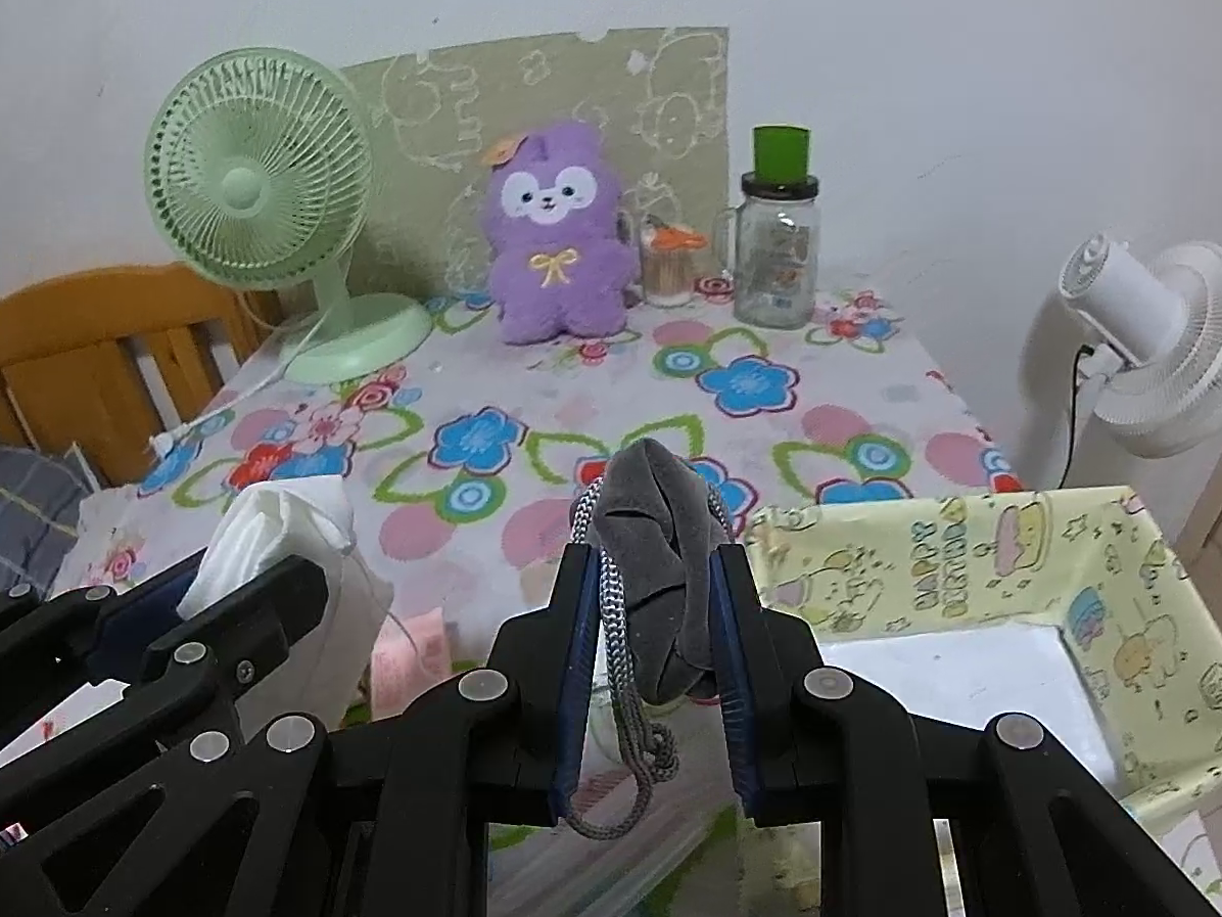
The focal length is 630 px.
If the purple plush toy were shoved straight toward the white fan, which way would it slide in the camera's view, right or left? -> Right
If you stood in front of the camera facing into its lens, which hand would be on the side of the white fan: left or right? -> Left
